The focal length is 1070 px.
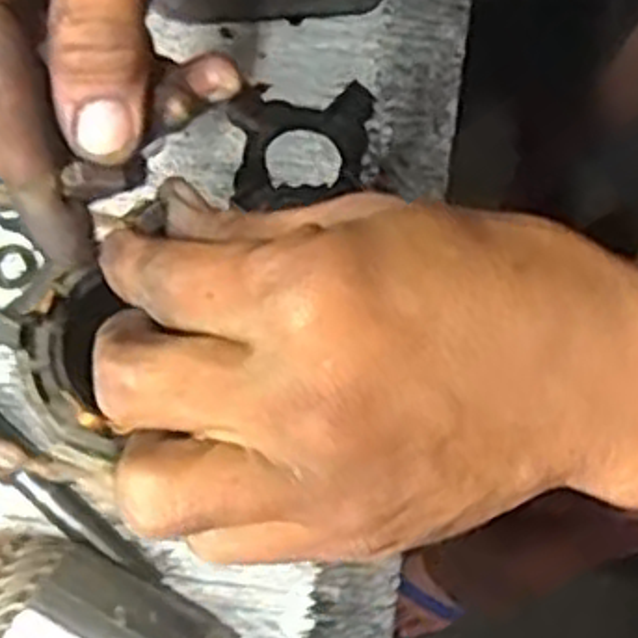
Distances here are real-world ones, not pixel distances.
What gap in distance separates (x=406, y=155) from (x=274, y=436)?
21.5cm

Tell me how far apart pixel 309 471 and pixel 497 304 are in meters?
0.055

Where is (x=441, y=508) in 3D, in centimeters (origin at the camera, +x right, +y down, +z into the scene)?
(2.8, 4.4, 24.9)

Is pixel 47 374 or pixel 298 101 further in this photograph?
pixel 298 101

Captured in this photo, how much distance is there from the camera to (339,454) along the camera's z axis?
22.7 centimetres

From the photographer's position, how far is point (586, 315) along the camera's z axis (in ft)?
0.807

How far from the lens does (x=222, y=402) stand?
233 millimetres

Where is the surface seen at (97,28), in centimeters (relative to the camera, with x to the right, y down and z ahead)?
(-5.4, -7.0, 26.1)

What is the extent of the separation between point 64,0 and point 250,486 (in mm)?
125

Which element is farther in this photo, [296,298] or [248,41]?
[248,41]

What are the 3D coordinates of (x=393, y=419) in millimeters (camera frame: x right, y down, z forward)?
(16, 22, 228)

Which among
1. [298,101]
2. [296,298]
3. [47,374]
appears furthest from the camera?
[298,101]

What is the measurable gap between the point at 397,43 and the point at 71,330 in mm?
200

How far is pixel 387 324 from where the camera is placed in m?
0.225

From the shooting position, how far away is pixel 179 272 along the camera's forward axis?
247 millimetres

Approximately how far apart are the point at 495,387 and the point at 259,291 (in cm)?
5.6

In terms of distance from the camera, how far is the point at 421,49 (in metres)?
0.435

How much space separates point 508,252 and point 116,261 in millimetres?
102

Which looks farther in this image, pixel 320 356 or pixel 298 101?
pixel 298 101

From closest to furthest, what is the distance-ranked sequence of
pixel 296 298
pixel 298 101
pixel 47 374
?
1. pixel 296 298
2. pixel 47 374
3. pixel 298 101

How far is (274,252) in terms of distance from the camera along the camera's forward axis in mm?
227

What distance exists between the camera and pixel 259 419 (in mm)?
230

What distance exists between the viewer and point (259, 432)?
23.0cm
